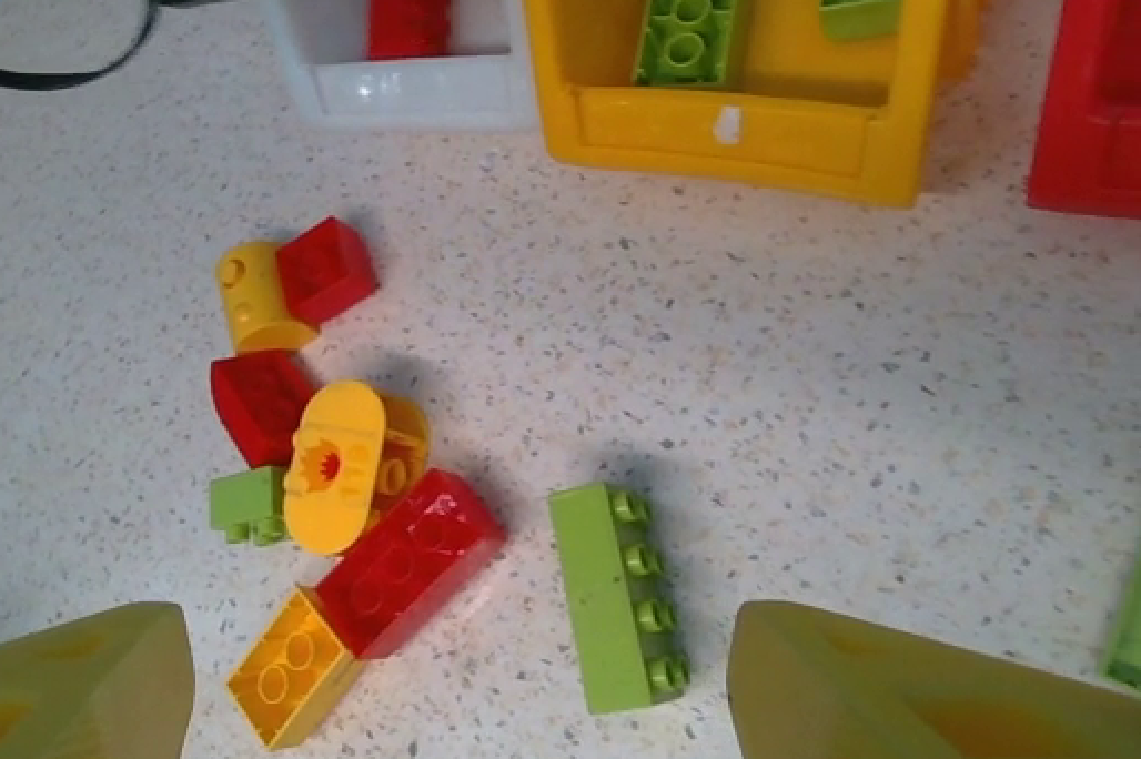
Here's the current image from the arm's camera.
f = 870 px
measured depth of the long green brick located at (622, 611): 24.6 cm
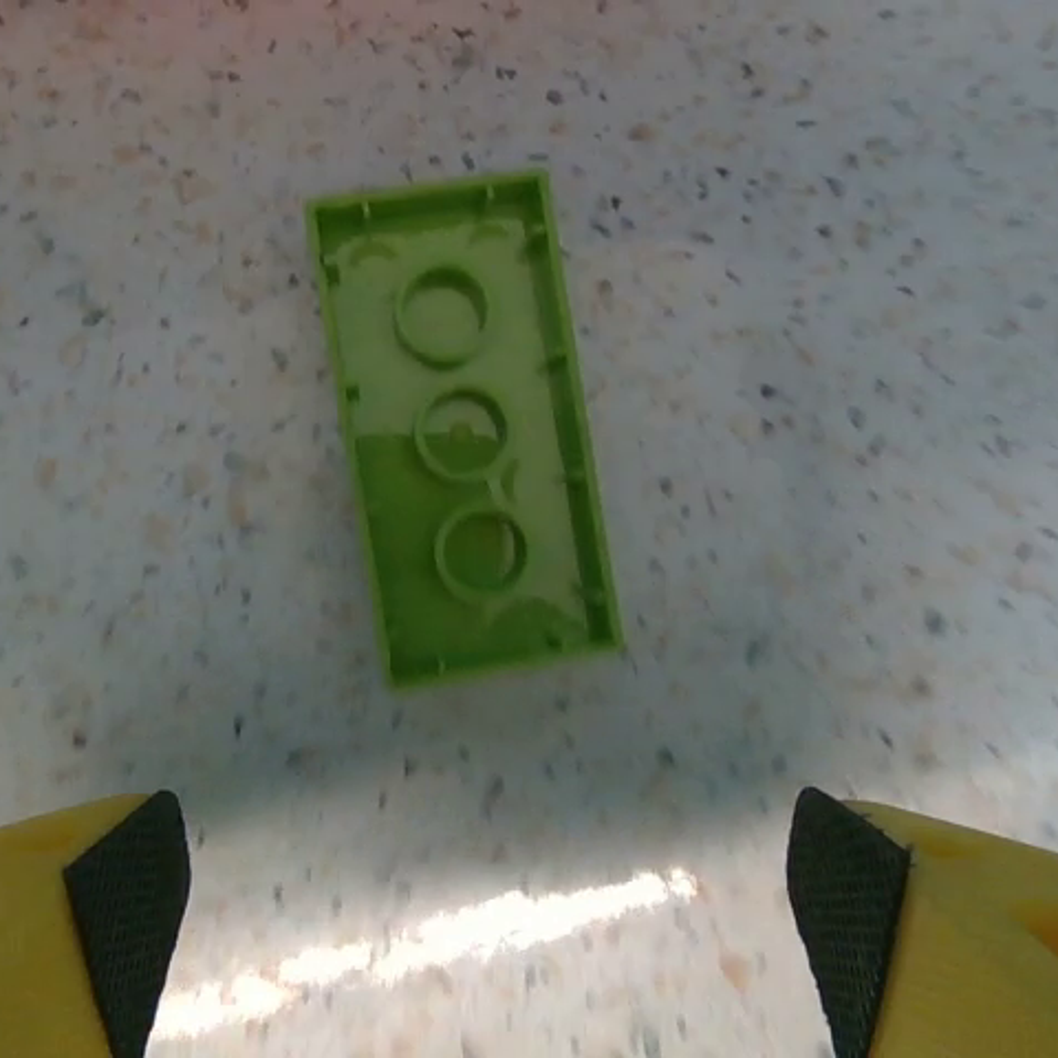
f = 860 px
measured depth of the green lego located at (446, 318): 11.3 cm
